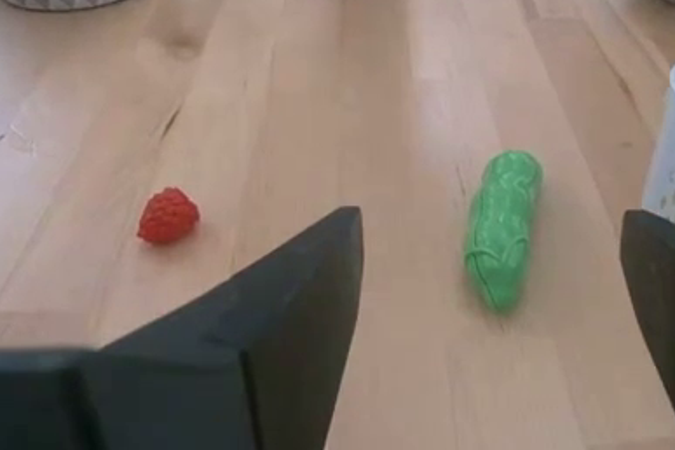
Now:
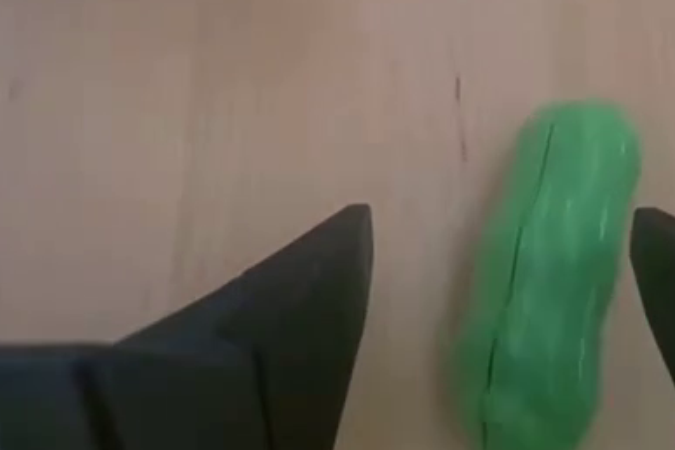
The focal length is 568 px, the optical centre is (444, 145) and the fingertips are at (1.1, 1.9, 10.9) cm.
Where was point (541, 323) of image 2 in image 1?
[495, 226]
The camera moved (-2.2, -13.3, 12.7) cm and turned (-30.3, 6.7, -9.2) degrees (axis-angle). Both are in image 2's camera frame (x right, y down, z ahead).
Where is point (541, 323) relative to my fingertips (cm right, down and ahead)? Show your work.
In image 1: (495, 226)
Lens distortion: small
Without the rotation = (495, 226) rotated by (30.3, -6.7, 9.2) degrees = (440, -83)
Disparity in y = -83 - 323 = -406 px
Pixels from centre = -83 - 145 = -228 px
Depth = (focal length * move down - pixels from centre * move ahead) / disparity = (568 * (-13.3) - (-228) * 12.7) / (-406) = (-7554.4 - (-2895.6)) / (-406) = -4658.8 / (-406) = 11.5 cm
Right of the camera = (x - centre x) * depth / focal length = (541 - 444) * 11.5 / 568 = 2.0 cm
Down from the camera = (y - centre y) * depth / focal length = (323 - 145) * 11.5 / 568 = 3.6 cm
From the fingertips = (right, down, depth) - fingertips = (2.0, 3.6, 11.5) - (1.1, 1.9, 10.9) = (0.9, 1.7, 0.6) cm
If I closed now, would that point be between the fingertips? no
